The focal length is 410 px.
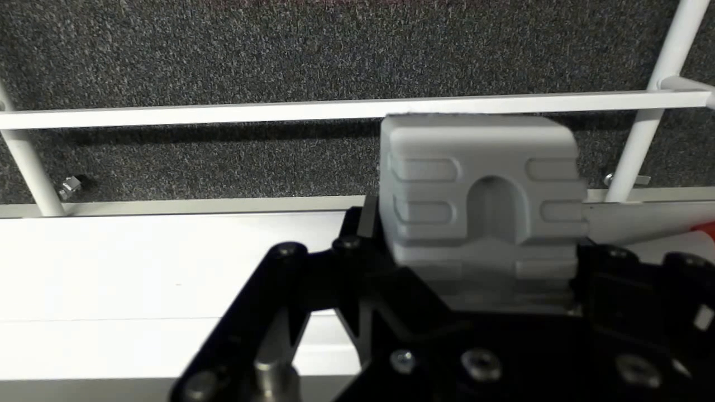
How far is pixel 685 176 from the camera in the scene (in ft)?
2.981

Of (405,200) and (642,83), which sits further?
(642,83)

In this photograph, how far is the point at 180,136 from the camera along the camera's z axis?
0.887 metres

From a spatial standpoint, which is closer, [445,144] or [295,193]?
[445,144]

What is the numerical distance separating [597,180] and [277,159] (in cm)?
72.4

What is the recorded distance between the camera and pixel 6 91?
75.7 centimetres

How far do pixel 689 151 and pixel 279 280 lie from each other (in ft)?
3.502

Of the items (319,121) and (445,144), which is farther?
(319,121)

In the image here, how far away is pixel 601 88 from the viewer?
0.813 meters

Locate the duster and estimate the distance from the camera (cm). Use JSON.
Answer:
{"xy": [491, 184], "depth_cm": 13.4}

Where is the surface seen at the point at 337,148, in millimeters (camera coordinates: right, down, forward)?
(-46, -118, 894)

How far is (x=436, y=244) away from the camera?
0.130m

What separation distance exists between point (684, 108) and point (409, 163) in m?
0.984

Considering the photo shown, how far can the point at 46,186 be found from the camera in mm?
846

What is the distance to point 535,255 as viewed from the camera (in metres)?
0.132

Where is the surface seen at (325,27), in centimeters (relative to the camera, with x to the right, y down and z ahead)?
(-6.0, -33.0, 76.5)

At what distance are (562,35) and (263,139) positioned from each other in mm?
625

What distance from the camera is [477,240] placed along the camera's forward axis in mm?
132
